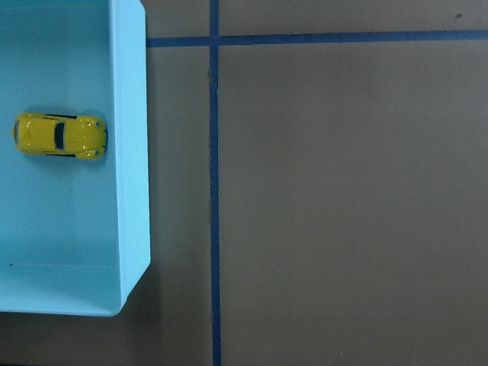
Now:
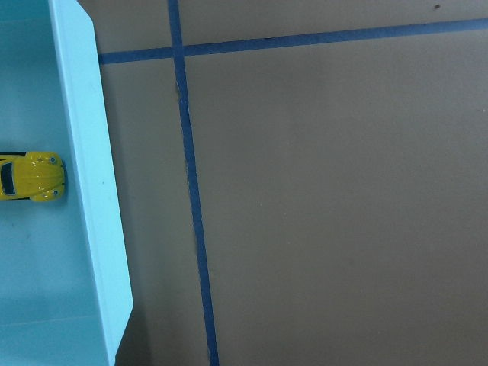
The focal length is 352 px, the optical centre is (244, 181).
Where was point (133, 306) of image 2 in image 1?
[149, 263]
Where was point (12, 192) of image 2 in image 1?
[62, 147]
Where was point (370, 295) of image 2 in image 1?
[368, 283]
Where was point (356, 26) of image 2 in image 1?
[378, 29]
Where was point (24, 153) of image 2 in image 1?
[76, 117]
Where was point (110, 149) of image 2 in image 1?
[147, 121]
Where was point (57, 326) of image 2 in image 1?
[84, 270]
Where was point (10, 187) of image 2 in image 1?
[60, 143]
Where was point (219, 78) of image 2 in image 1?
[248, 67]
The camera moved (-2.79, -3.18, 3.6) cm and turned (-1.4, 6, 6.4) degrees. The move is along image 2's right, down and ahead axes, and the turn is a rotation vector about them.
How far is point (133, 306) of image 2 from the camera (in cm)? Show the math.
In image 1: (149, 263)
Lens distortion: small
Corrected for the turn = (149, 263) rotated by (1.4, -6, -6.4) degrees = (119, 269)
Shift in y = 269 − 306 = -37 px
Pixels from centre = 269 − 181 = 88 px
Depth = (focal length × move down − pixels from centre × move ahead) / shift = (352 × (-3.18) − 88 × 3.6) / (-37) = (-1119.36 − 316.8) / (-37) = -1436.16 / (-37) = 38.8 cm
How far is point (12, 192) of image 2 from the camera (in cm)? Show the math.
In image 1: (62, 147)
Lens distortion: small
Corrected for the turn = (62, 147) rotated by (1.4, -6, -6.4) degrees = (9, 160)
Shift in y = 160 − 192 = -32 px
Pixels from centre = 160 − 181 = -21 px
Depth = (focal length × move down − pixels from centre × move ahead) / shift = (352 × (-3.18) − (-21) × 3.6) / (-32) = (-1119.36 − (-75.6)) / (-32) = -1043.76 / (-32) = 32.6 cm
